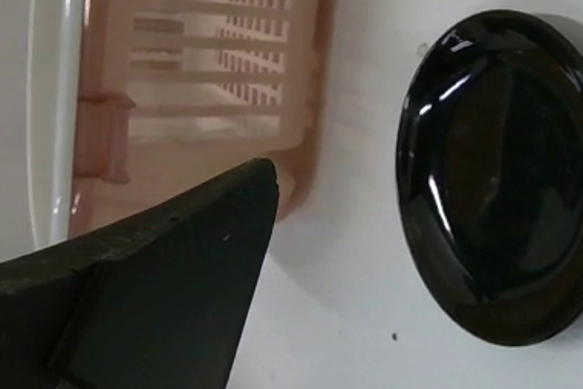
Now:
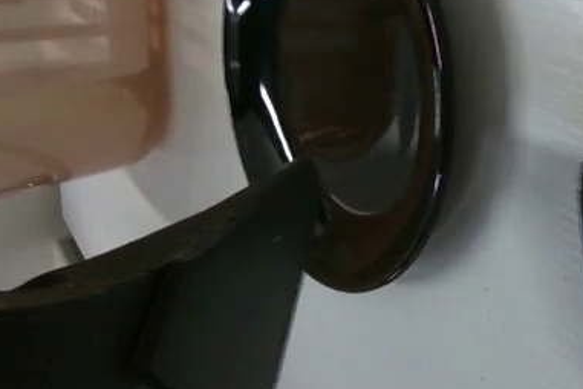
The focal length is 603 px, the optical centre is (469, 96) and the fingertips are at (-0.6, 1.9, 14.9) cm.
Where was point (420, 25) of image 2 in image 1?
out of view
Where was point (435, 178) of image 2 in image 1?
out of view
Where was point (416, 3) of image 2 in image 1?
out of view
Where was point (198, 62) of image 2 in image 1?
[349, 142]
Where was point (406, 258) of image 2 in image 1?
[566, 323]
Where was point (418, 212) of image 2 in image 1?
[577, 287]
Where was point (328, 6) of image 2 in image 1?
[501, 116]
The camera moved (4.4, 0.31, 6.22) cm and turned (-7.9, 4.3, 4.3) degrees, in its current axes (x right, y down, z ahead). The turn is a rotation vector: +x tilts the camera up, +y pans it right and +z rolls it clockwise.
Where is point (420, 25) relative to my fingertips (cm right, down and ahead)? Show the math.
In image 1: out of view, so can't triangulate
Depth by eye ≈ 16.7 cm
Right of the camera = (x − centre x) × depth ÷ focal length = (420 − 469) × 16.7 ÷ 603 = -1.4 cm
Down from the camera = (y − centre y) × depth ÷ focal length = (25 − 96) × 16.7 ÷ 603 = -2.0 cm
From the fingertips = (right, down, depth) − fingertips = (-1.4, -2.0, 16.7) − (-0.6, 1.9, 14.9) = (-0.8, -3.9, 1.8) cm
Between the fingers? no
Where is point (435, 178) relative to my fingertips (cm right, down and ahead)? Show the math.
In image 1: out of view, so can't triangulate
Depth by eye ≈ 16.8 cm
Right of the camera = (x − centre x) × depth ÷ focal length = (435 − 469) × 16.8 ÷ 603 = -0.9 cm
Down from the camera = (y − centre y) × depth ÷ focal length = (178 − 96) × 16.8 ÷ 603 = 2.3 cm
From the fingertips = (right, down, depth) − fingertips = (-0.9, 2.3, 16.8) − (-0.6, 1.9, 14.9) = (-0.3, 0.4, 1.9) cm
Between the fingers? maybe
